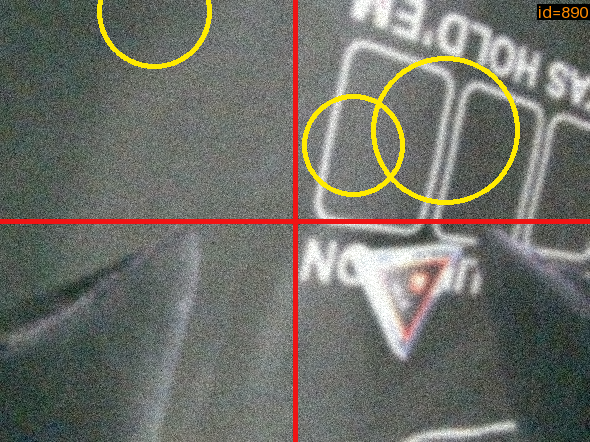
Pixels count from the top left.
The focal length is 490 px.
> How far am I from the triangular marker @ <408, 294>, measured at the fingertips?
5.2 inches
